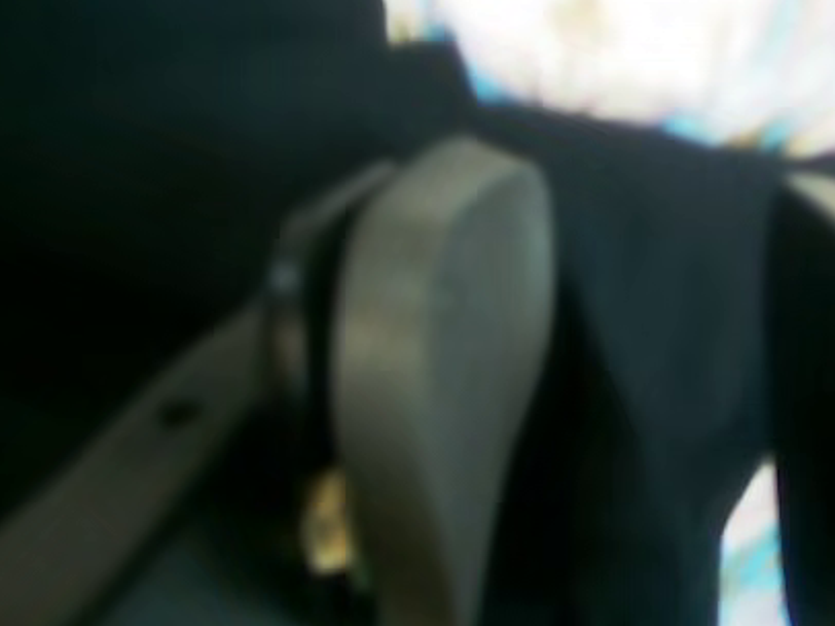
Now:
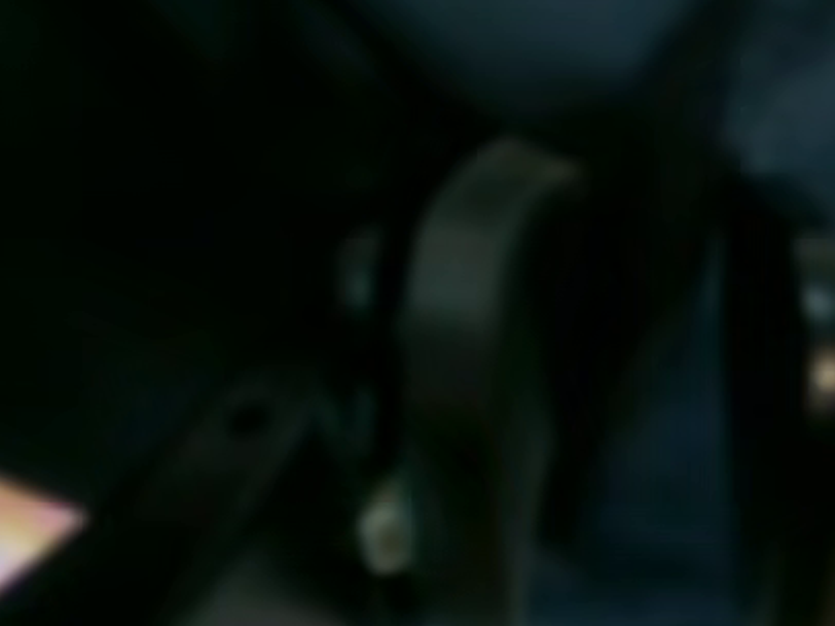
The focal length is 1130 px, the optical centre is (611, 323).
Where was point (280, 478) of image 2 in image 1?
on the gripper
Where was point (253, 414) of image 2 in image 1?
on the gripper
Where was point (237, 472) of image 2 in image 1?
on the gripper
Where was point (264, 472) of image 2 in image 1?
on the gripper
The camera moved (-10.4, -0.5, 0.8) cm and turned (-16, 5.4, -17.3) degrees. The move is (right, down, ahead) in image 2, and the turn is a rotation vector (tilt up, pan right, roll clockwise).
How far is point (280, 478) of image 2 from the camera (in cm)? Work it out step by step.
In image 1: it moves with the camera, so can't triangulate
Estimated depth ≈ 8.0 cm
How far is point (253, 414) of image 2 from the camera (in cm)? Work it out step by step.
In image 1: it moves with the camera, so can't triangulate
Estimated depth ≈ 8.7 cm
